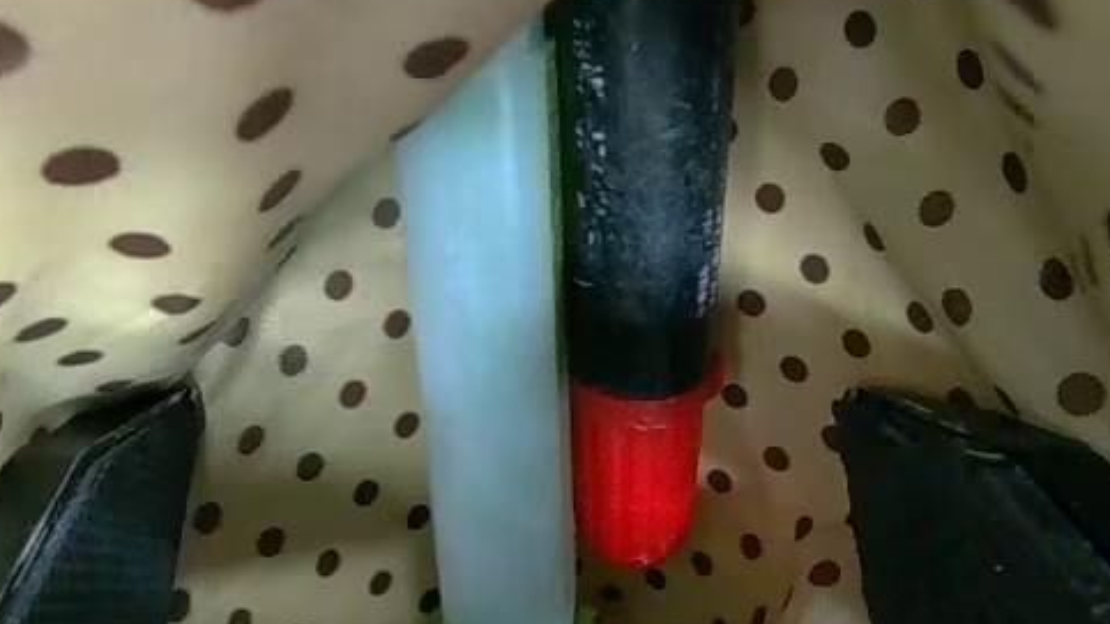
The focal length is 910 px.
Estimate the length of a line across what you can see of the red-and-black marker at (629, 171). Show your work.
Actual size ≈ 1.6 cm
Edge pixels: (562, 167), (725, 177)
Apparent size = √((725 - 562)² + (177 - 167)²) = 163 px
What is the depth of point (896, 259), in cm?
9.0
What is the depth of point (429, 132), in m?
0.081
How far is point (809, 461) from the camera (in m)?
0.104
